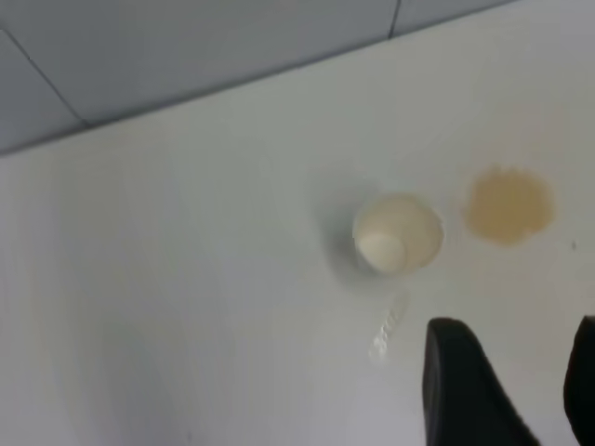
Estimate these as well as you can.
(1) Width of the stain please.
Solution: roughly 9.9 cm
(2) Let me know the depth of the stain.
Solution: roughly 68.3 cm
